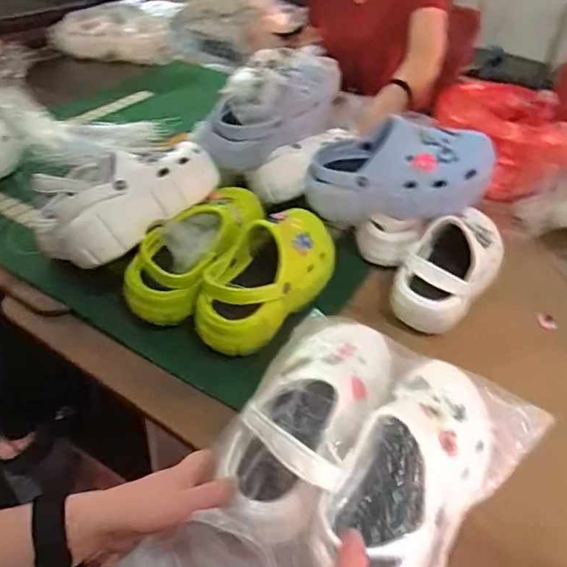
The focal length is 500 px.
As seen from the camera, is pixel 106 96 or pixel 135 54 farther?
pixel 135 54

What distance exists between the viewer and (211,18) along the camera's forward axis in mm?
1550

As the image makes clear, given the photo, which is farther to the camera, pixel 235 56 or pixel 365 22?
pixel 235 56

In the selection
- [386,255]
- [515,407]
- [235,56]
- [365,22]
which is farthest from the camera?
[235,56]

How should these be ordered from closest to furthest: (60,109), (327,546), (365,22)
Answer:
(327,546), (60,109), (365,22)

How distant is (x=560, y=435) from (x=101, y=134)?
0.895 meters

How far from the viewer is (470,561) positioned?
459 mm

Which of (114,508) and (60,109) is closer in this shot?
(114,508)

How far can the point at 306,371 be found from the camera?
1.595 ft

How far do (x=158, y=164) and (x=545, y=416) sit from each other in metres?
0.543

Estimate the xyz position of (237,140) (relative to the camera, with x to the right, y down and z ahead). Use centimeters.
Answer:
(-6.7, -20.9, 73.6)

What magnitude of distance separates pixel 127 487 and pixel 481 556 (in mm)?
326

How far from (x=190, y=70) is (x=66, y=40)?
12.70 inches

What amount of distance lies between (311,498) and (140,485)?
0.493 feet

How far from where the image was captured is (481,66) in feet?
7.054

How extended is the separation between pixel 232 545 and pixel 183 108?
38.23 inches

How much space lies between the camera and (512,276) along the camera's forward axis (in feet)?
2.427

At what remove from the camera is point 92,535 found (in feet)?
1.333

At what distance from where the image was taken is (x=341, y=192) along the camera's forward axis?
698 mm

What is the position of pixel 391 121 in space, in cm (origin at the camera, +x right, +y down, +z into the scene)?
(14.7, -22.0, 68.6)

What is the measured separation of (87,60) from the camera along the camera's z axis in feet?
4.346

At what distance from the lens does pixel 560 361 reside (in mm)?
648

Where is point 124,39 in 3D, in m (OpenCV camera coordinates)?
(-0.409, -0.626, 1.290)
